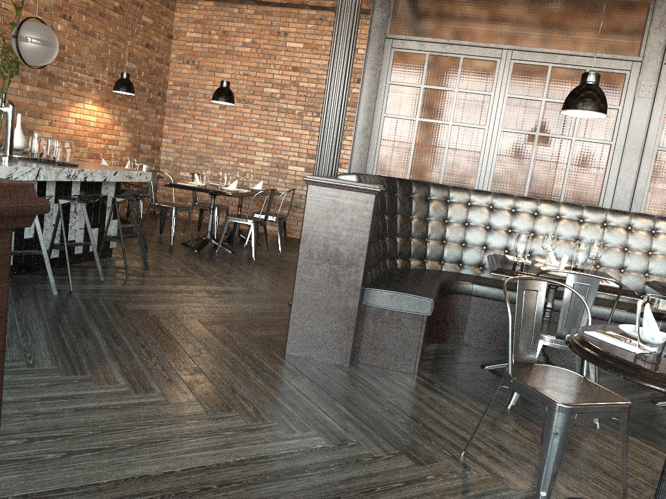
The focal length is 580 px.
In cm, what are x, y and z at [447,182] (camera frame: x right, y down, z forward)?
(106, -63, 538)

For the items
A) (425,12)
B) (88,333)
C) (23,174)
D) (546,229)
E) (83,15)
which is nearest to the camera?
(88,333)

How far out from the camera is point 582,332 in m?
2.13

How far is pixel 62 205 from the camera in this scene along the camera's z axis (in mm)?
4613

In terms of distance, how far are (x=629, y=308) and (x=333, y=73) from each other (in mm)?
2880

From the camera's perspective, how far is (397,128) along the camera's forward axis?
5432 mm

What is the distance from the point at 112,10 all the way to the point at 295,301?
6199mm

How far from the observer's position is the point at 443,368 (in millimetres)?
3877

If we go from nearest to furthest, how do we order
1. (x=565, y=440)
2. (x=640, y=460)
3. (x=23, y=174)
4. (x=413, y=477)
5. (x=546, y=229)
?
(x=565, y=440) → (x=413, y=477) → (x=640, y=460) → (x=23, y=174) → (x=546, y=229)

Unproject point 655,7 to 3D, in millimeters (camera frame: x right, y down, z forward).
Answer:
(2671, -2008, 4780)

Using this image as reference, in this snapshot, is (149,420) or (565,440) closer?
(565,440)

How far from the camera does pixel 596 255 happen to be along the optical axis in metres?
3.66

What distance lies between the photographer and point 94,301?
4.26 metres

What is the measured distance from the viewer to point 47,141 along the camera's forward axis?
198 inches

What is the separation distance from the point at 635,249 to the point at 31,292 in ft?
15.3

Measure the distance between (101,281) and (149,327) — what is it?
1282mm

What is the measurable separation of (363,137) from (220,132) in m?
4.49

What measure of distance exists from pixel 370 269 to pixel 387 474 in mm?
1695

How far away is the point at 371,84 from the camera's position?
17.8 feet

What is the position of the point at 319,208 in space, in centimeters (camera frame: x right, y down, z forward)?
(-9, -25, 355)

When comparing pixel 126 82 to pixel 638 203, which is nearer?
pixel 638 203

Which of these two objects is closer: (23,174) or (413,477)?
(413,477)

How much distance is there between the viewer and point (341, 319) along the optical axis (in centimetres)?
359
